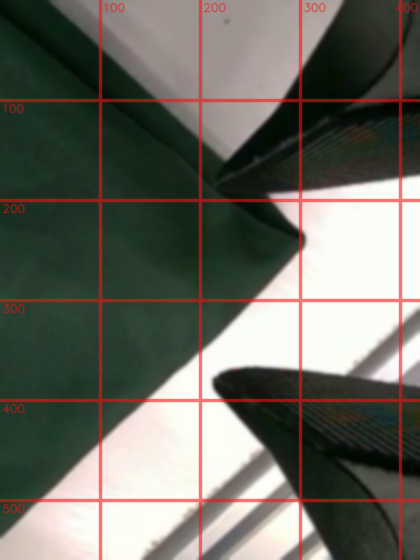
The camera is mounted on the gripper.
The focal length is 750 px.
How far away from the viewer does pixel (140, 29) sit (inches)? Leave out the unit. 6.3
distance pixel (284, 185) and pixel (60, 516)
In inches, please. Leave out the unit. 5.9
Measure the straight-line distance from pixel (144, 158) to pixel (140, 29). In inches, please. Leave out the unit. 1.1
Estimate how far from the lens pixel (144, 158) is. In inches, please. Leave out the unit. 6.8
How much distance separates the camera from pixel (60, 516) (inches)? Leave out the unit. 9.4
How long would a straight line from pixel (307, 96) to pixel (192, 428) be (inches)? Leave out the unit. 6.0
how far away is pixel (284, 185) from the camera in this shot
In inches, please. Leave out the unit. 5.5
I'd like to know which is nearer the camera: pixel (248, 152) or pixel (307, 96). pixel (307, 96)
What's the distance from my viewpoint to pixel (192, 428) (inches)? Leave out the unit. 9.1
